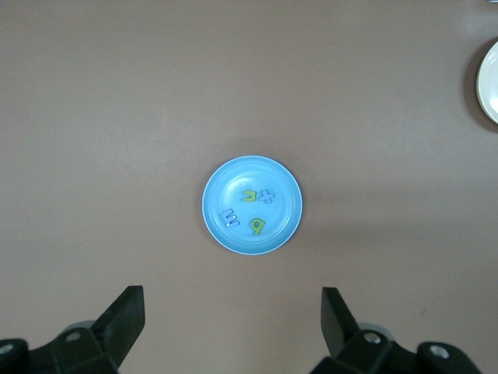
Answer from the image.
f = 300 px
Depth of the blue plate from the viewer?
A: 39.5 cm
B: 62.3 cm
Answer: B
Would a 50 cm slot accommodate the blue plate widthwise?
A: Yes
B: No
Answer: A
